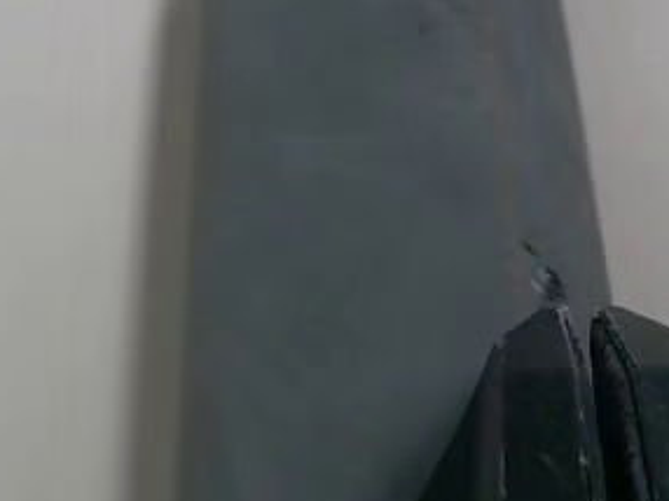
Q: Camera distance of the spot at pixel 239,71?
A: 12.6 centimetres.
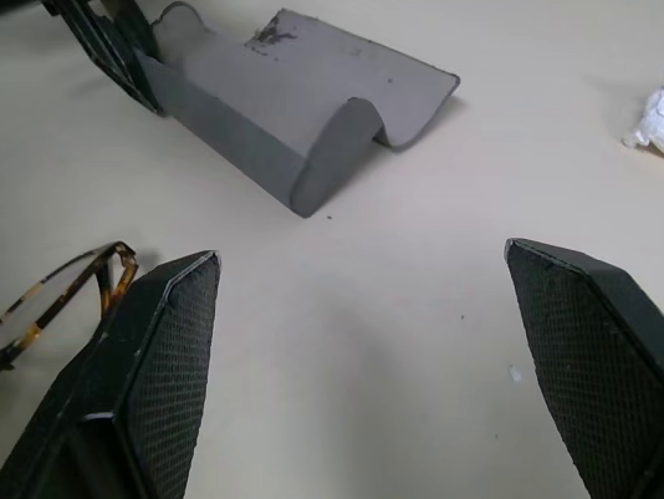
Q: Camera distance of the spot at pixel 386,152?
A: 25.2 centimetres.
